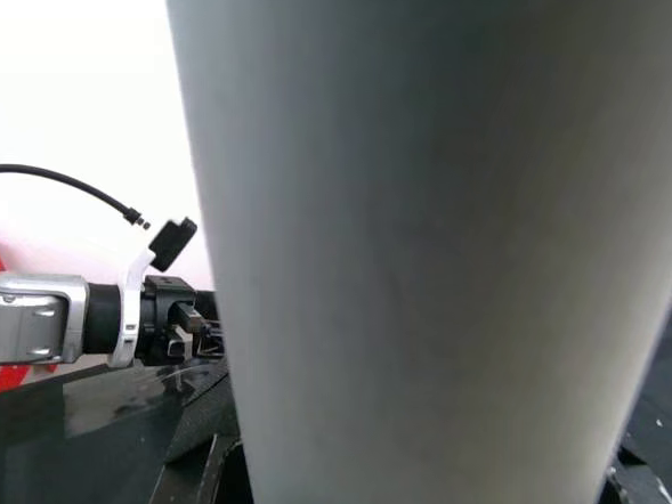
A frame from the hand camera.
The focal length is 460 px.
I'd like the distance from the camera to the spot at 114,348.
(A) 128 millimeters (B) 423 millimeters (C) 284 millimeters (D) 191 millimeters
C

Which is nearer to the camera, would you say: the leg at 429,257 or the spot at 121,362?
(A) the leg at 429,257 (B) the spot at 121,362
A

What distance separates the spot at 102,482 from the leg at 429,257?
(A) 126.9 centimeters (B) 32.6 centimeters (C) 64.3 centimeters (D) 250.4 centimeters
B

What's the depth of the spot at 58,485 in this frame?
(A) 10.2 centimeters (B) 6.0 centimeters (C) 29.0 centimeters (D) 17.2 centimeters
C

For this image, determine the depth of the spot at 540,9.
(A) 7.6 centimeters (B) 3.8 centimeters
B

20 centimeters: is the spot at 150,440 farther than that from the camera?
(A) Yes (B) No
A

